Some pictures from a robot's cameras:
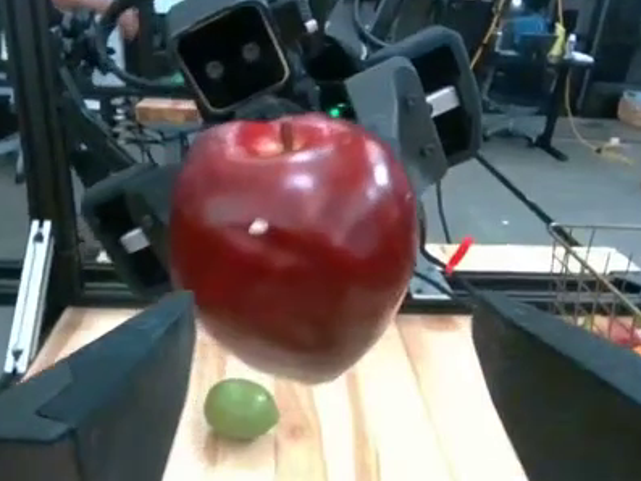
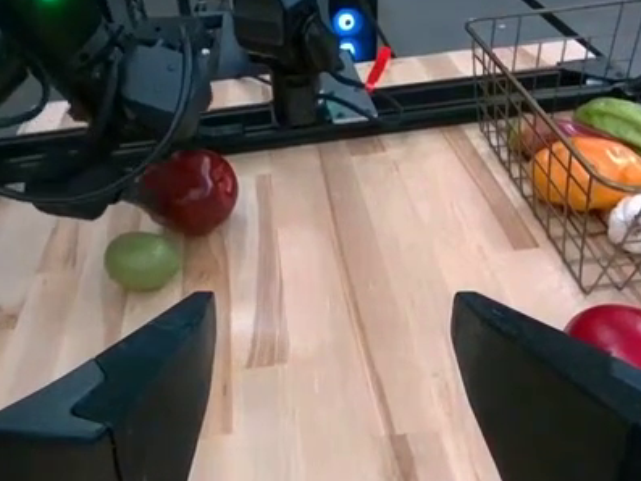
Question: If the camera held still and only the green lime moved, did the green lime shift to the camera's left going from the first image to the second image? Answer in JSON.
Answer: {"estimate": "yes"}

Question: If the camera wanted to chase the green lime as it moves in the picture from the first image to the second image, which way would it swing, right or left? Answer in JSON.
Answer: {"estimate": "left"}

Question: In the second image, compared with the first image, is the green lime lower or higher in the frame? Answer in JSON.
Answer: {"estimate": "higher"}

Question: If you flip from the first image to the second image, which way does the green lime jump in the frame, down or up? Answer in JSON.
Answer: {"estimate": "up"}

